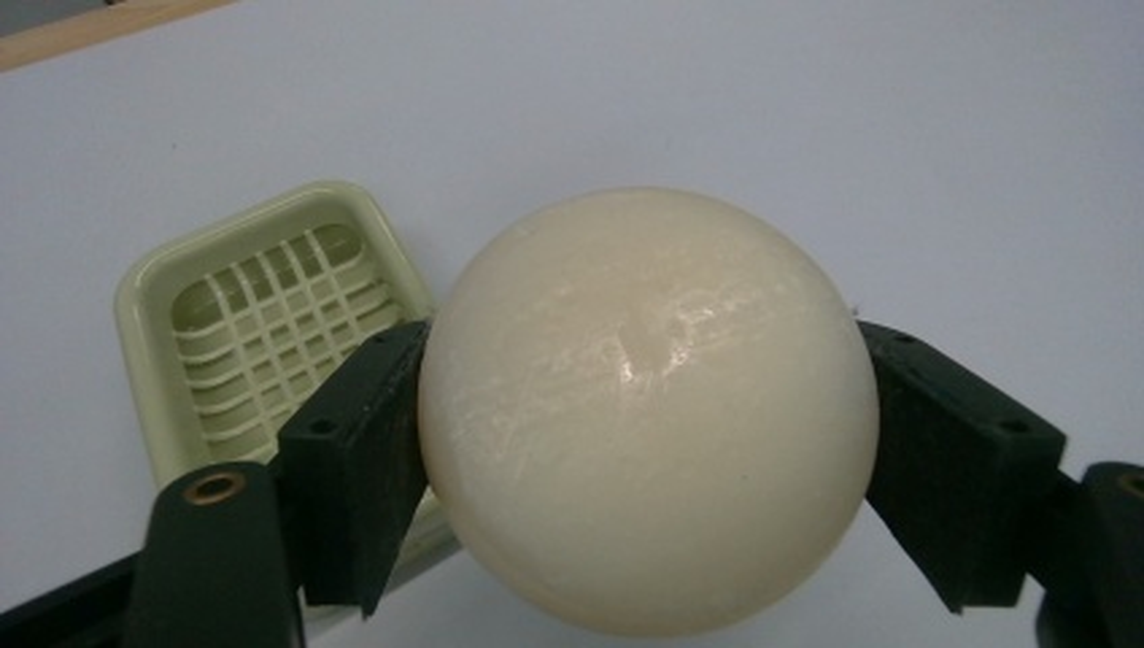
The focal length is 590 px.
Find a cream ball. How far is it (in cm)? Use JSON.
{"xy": [648, 406], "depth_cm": 6.9}
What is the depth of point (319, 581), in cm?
6.9
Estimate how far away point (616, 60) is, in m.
0.274
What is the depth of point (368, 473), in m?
0.070
